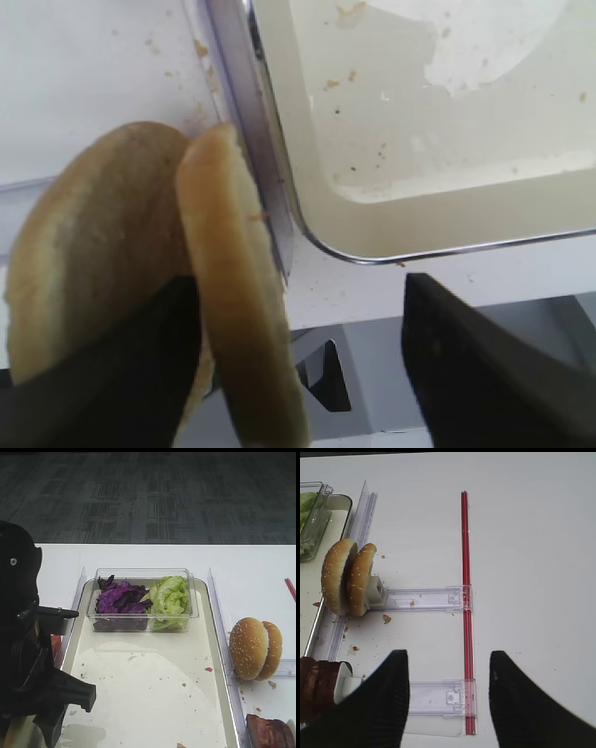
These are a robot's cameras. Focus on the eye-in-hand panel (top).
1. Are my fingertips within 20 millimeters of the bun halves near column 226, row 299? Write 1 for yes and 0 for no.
0
